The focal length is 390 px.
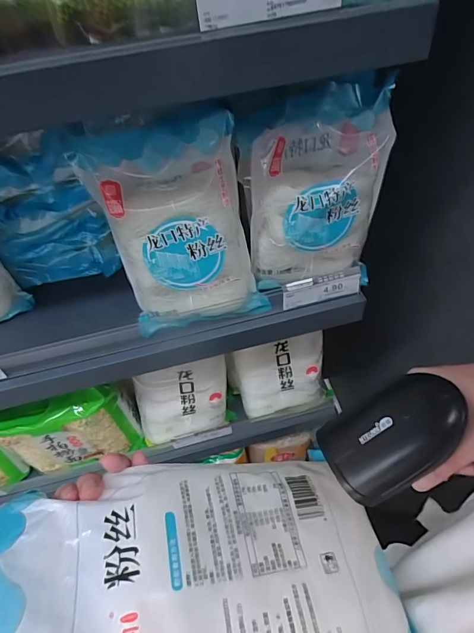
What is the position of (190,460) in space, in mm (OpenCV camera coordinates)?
(-84, 260, 704)

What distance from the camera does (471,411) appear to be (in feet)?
0.881

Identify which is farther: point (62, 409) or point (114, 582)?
point (62, 409)

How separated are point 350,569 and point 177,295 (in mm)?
314

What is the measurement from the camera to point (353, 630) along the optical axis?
0.237 meters

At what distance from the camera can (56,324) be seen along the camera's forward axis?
0.531 meters

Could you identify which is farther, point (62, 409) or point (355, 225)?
point (62, 409)

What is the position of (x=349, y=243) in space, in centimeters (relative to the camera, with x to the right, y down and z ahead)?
(13.2, -8.5, 45.7)

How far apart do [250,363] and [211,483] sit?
0.375 metres

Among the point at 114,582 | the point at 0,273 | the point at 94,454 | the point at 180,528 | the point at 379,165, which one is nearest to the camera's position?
the point at 114,582

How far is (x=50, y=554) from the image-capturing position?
0.227m

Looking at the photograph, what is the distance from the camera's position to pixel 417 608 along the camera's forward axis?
0.874 feet

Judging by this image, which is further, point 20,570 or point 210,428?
point 210,428

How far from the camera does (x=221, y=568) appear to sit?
23.2 cm

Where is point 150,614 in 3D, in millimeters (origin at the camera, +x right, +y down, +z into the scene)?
(-45, 156, 205)

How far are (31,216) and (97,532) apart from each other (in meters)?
0.399

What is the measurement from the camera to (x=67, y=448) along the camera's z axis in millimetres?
604

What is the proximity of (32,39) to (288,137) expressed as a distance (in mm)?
230

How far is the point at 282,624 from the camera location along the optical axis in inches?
8.82

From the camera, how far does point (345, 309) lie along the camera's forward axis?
488 millimetres

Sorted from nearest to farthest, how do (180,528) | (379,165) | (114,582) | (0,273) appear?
(114,582), (180,528), (379,165), (0,273)

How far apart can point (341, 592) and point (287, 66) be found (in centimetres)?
34.8

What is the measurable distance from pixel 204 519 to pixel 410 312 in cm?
59.7
